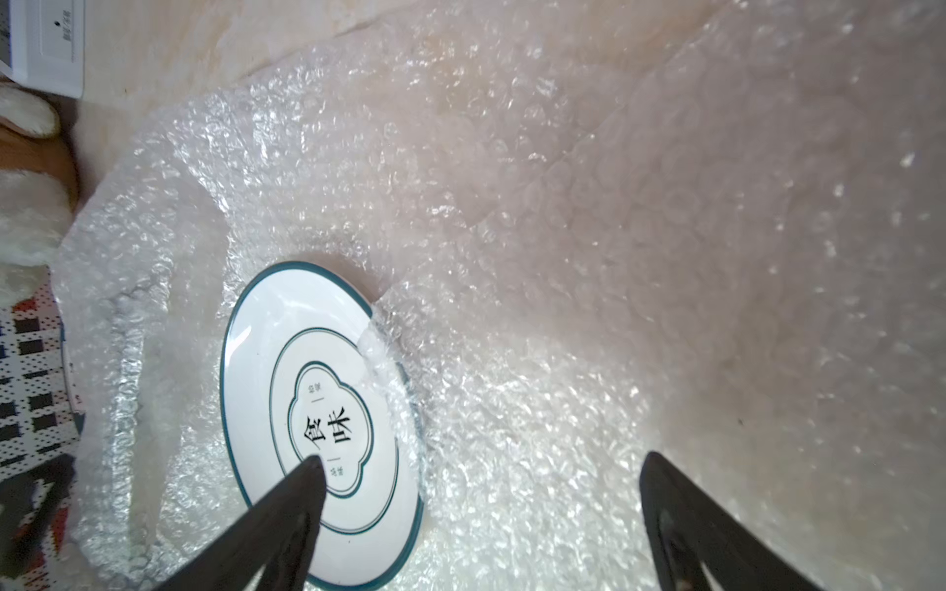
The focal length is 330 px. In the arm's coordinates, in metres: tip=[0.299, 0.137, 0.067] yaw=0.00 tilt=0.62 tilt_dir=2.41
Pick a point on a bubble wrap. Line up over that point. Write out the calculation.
Bubble wrap: pixel (632, 202)
Where the gripper would land: (535, 407)
Error right in the image ~ 0.035 m
Error up in the image ~ 0.080 m
Image right, in the arm's axes = (cos(yaw), sin(yaw)) = (cos(0.00), sin(0.00)) = (1.000, 0.000)
Image up, in the arm's axes = (-sin(yaw), cos(yaw)) = (0.000, 1.000)
Move = error right * image right + error up * image up = 0.035 * (1.000, 0.000) + 0.080 * (0.000, 1.000) = (0.035, 0.080) m
Goal = tip + move = (0.299, 0.137) + (0.035, 0.080) = (0.334, 0.217) m
Length of the move = sqrt(0.035**2 + 0.080**2) = 0.087 m
Lined up already (within 0.02 m)? 0.087 >= 0.02, so no
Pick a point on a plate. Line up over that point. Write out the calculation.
Plate: pixel (297, 411)
Where the gripper would land: (535, 407)
Error right in the image ~ -0.162 m
Error up in the image ~ -0.034 m
Image right, in the arm's axes = (cos(yaw), sin(yaw)) = (cos(0.00), sin(0.00)) = (1.000, 0.000)
Image up, in the arm's axes = (-sin(yaw), cos(yaw)) = (0.000, 1.000)
Move = error right * image right + error up * image up = -0.162 * (1.000, 0.000) + (-0.034) * (0.000, 1.000) = (-0.162, -0.034) m
Goal = tip + move = (0.299, 0.137) + (-0.162, -0.034) = (0.137, 0.103) m
Length of the move = sqrt((-0.162)**2 + (-0.034)**2) = 0.166 m
Lined up already (within 0.02 m)? 0.166 >= 0.02, so no
